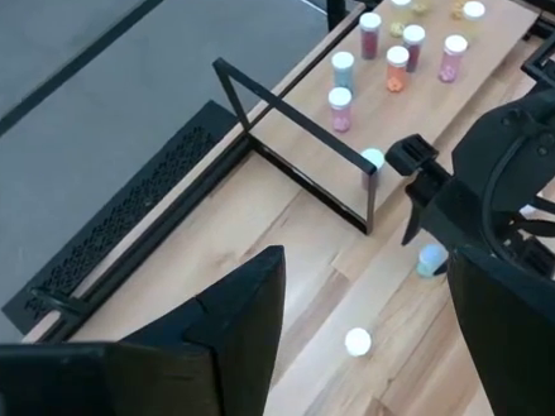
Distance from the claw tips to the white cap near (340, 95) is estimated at three hundred eighty-seven millimetres.
